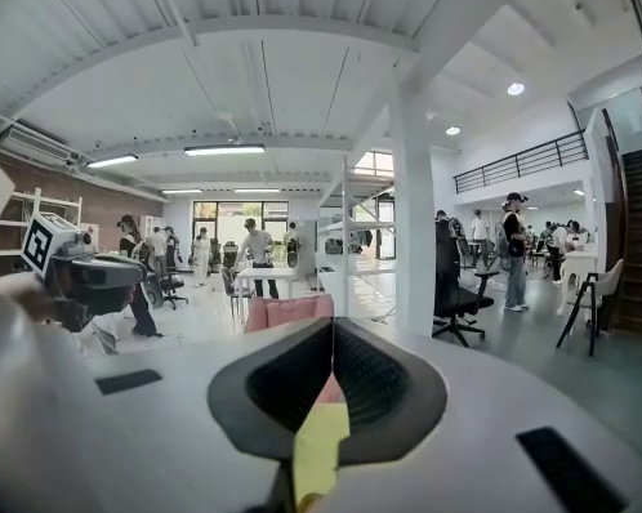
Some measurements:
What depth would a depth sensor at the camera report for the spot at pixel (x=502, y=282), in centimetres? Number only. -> 308
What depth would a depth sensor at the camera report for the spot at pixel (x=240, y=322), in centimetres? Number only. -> 295
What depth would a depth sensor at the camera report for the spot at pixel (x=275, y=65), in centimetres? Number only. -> 125
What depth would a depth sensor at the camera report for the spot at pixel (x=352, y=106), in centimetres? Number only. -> 188
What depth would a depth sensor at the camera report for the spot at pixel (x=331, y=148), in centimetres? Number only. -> 272
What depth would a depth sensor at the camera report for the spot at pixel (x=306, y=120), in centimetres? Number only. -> 224
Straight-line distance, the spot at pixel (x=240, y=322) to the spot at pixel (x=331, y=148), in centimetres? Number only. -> 308
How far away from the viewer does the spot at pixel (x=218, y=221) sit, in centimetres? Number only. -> 450
